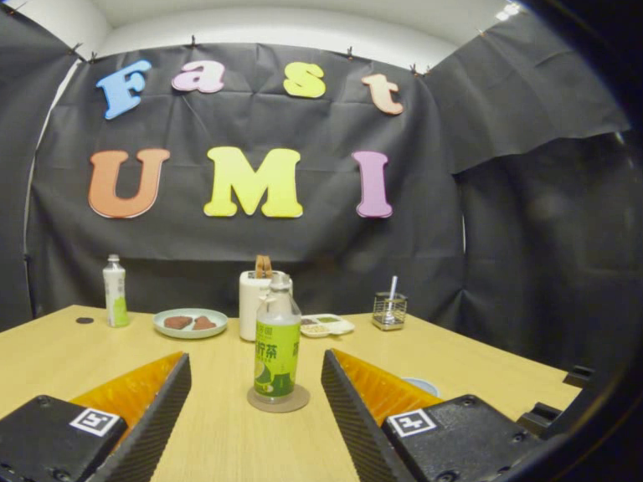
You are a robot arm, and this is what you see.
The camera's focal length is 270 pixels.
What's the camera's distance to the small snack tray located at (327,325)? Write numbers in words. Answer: sixty-seven centimetres
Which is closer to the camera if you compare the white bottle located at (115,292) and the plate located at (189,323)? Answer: the white bottle
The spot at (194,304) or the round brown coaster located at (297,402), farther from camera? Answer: the spot at (194,304)
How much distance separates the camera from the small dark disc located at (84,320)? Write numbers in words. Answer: forty-seven centimetres
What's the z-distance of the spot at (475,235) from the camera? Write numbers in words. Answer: one hundred three centimetres
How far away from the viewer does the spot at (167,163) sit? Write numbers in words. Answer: seventy-five centimetres
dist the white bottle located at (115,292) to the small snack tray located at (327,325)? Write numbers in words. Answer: fifty-four centimetres
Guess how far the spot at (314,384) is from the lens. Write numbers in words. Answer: thirty-eight centimetres
